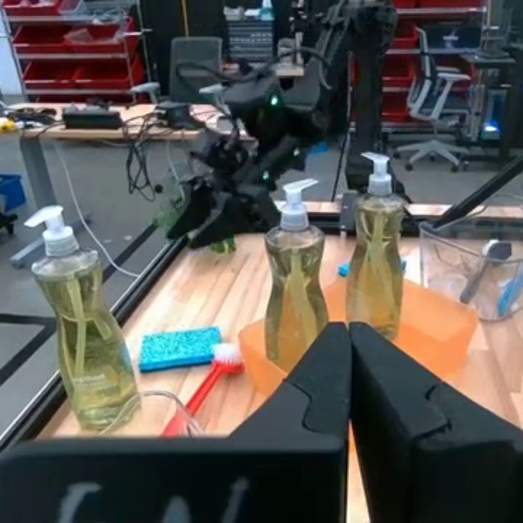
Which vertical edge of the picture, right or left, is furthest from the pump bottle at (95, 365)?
right
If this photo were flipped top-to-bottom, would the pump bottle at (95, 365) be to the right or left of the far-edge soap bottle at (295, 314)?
left
